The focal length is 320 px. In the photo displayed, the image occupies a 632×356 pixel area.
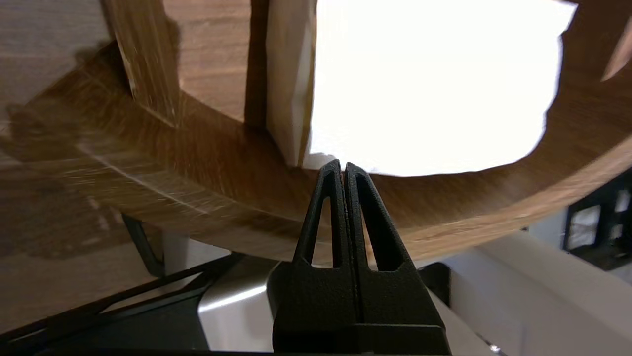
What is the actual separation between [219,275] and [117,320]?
0.248 ft

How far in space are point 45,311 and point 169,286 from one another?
83.7cm

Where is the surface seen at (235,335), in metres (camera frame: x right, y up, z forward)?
(-0.065, -0.123, 0.258)

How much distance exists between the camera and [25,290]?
2.558 ft

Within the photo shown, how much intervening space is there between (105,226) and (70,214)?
0.075 m

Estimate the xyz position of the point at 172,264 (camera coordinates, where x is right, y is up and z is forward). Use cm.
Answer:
(-25.1, -14.3, 56.0)

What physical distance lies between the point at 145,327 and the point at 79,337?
43 millimetres

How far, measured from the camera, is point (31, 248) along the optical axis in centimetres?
74.1

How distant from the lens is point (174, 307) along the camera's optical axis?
239mm

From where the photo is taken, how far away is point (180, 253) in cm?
54.6

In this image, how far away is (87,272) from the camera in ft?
2.663

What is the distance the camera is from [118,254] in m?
0.818

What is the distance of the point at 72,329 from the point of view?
0.227 metres

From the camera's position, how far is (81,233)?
76.1 cm

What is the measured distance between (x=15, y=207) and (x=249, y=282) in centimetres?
74.0

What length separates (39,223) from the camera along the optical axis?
2.365 feet

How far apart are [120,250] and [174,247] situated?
0.378 meters

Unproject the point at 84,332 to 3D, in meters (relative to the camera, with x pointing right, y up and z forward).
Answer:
(-0.163, -0.106, 0.224)
